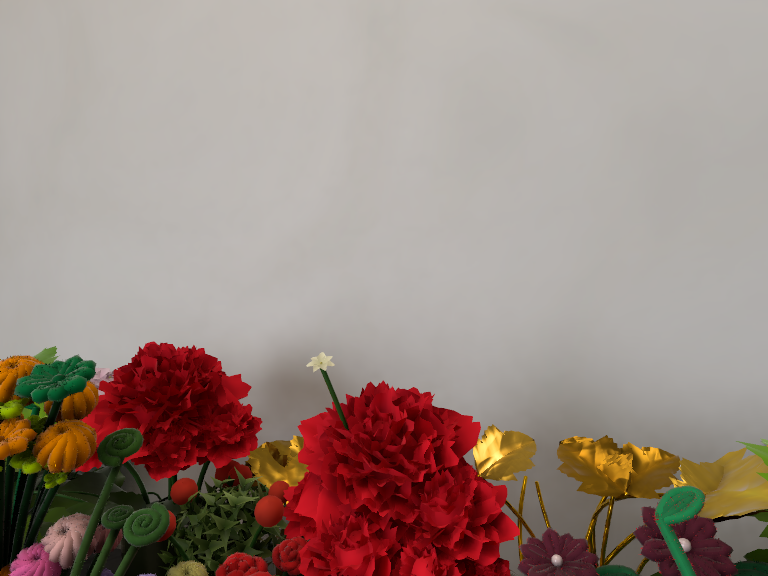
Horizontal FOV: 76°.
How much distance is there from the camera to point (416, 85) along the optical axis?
52.2 cm

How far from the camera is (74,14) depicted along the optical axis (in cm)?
67.9

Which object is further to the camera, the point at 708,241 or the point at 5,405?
the point at 708,241

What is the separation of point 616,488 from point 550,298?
0.663 feet

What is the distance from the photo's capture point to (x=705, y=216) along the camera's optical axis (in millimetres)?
433

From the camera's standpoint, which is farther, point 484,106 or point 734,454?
point 484,106

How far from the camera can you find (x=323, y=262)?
0.542 meters

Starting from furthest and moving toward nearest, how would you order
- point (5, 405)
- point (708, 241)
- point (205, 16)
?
1. point (205, 16)
2. point (708, 241)
3. point (5, 405)

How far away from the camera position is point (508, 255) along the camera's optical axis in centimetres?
48.2

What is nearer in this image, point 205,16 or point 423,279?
point 423,279

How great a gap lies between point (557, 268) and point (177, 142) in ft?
1.557

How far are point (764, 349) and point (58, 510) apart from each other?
1.875 feet

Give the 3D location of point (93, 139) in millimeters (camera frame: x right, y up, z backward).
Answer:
(-386, 197, -655)

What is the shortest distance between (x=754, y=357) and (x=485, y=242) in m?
0.247

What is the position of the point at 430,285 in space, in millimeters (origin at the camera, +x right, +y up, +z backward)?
(48, 3, -504)

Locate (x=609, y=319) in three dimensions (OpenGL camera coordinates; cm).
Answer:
(20.7, -2.9, -45.2)

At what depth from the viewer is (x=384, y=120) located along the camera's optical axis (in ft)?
1.740

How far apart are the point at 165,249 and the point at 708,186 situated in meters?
0.584

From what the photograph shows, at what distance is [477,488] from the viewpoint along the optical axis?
0.271 meters

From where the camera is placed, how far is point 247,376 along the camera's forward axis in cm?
56.3

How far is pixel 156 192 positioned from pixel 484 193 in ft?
1.334

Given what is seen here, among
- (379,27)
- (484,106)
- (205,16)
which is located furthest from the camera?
(205,16)

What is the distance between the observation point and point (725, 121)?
43.3 centimetres
